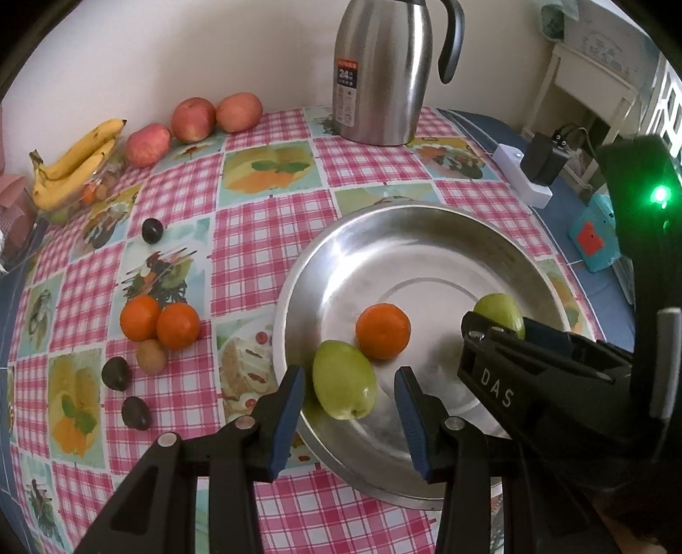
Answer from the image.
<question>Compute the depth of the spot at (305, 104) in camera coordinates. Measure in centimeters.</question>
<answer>40.2 centimeters.</answer>
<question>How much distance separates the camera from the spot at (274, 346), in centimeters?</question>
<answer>15.3 centimeters.</answer>
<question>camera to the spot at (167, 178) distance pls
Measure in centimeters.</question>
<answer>29.3 centimeters.</answer>
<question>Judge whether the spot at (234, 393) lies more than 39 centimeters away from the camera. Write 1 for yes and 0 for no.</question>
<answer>0</answer>
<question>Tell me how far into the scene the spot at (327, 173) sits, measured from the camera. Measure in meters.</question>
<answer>0.289 meters.</answer>
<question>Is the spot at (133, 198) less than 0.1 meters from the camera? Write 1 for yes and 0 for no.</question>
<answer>0</answer>
